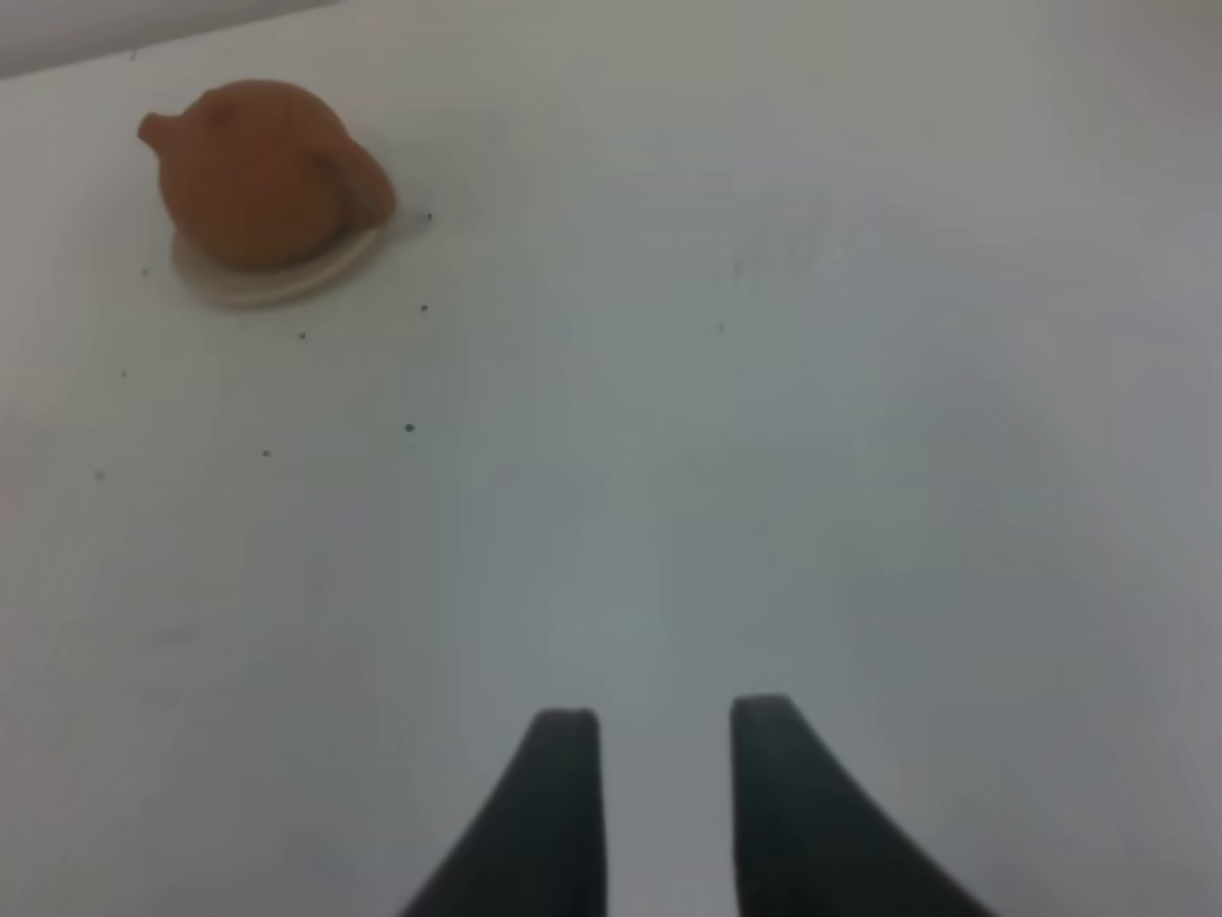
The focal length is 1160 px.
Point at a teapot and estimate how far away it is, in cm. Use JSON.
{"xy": [260, 172], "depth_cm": 50.3}
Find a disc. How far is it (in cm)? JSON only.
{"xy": [268, 287], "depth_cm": 54.2}
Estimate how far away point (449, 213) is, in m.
0.560
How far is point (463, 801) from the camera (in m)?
0.374
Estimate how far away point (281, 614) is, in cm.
43.4
